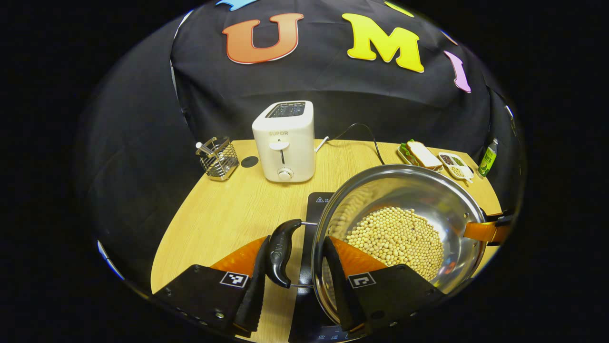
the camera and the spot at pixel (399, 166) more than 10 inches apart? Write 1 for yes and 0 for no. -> 0
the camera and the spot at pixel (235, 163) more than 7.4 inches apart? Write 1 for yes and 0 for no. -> 1
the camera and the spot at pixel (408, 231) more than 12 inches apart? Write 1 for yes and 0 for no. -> 0
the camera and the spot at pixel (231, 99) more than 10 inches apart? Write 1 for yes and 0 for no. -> 1
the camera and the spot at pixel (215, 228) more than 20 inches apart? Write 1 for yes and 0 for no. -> 0
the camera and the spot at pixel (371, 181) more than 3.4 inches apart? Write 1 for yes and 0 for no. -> 1
